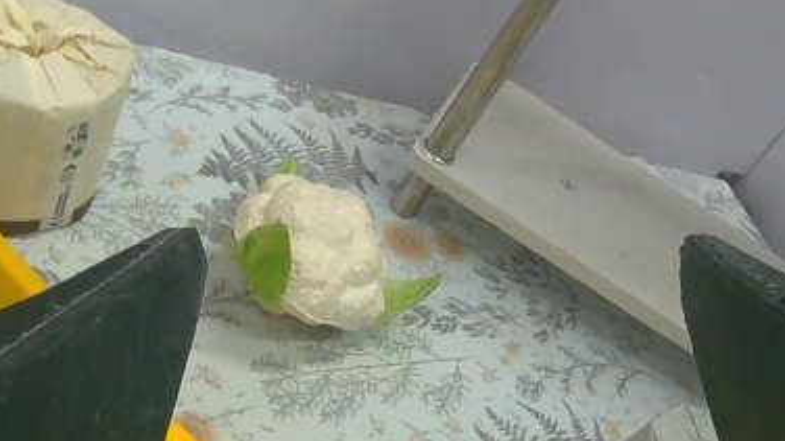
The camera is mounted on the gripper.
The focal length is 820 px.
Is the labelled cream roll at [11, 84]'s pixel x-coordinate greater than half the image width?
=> no
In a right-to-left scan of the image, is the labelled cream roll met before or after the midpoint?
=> after
